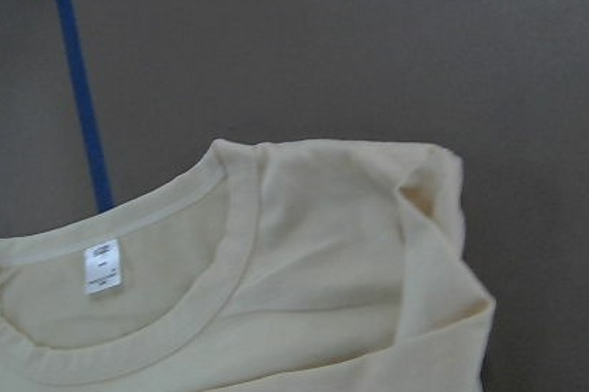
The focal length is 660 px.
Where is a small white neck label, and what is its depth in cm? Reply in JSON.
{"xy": [103, 259], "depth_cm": 34.3}
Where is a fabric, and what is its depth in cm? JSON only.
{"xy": [283, 351], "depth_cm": 30.0}
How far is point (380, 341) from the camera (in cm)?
28.5
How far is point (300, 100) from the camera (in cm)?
32.3
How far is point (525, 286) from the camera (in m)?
0.271
